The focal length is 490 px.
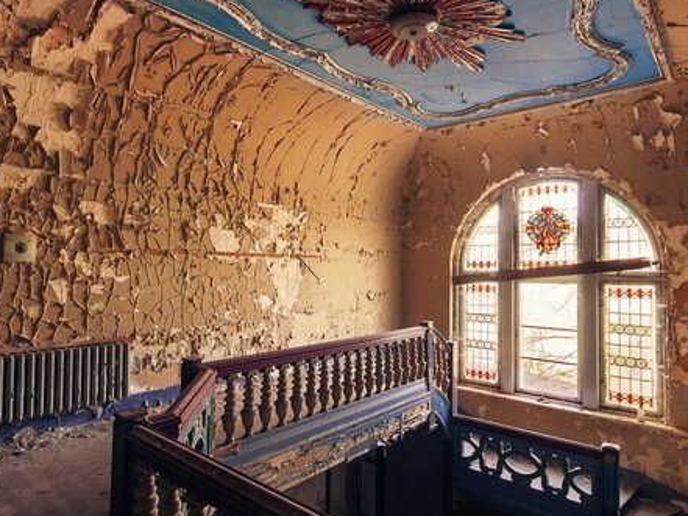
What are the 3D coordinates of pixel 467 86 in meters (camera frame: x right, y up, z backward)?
(1.37, 1.92, -5.53)

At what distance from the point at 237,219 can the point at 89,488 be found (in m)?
3.12

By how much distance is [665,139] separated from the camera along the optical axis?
5933mm

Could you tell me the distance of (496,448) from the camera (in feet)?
18.4

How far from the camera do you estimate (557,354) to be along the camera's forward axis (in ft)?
22.9

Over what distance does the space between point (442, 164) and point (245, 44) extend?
4.15m

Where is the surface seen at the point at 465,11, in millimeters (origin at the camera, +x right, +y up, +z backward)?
(943, 1920, -3849)

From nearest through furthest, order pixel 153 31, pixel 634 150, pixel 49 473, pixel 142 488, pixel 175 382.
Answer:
pixel 142 488 < pixel 49 473 < pixel 153 31 < pixel 175 382 < pixel 634 150

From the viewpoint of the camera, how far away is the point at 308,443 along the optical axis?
3.74 m

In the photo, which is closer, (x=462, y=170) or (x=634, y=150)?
(x=634, y=150)

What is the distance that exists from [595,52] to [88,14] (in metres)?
4.35

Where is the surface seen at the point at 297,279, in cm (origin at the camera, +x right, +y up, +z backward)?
(-61, -28, -633)

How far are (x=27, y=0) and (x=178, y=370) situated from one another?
338 cm

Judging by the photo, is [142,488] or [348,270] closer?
[142,488]

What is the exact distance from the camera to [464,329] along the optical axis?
306 inches

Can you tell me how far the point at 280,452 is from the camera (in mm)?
3499

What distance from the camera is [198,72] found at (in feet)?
14.8

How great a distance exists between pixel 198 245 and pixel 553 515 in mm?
4544

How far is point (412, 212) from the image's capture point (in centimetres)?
811

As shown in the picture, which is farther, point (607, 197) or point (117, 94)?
point (607, 197)

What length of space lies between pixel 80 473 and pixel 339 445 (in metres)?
1.91

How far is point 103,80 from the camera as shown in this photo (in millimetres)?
4013

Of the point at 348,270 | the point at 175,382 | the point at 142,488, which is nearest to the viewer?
the point at 142,488
